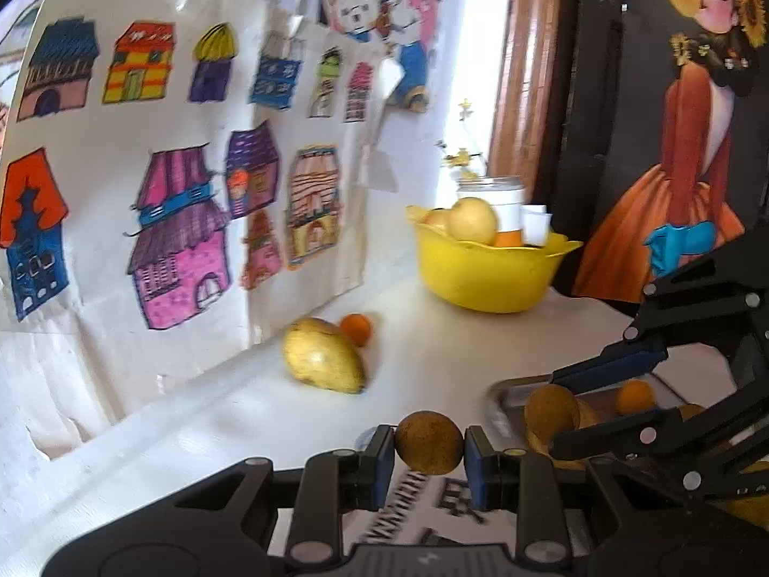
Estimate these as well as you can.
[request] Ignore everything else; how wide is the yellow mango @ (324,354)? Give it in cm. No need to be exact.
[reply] 6 cm
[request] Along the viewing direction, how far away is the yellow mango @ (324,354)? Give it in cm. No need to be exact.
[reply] 29 cm
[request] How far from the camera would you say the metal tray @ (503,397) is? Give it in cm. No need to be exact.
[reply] 32 cm
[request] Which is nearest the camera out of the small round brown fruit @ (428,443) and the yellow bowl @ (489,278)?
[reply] the small round brown fruit
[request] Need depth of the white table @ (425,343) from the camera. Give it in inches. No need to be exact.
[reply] 16 in
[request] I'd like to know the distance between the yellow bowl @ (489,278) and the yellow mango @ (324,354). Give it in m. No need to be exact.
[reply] 0.21 m
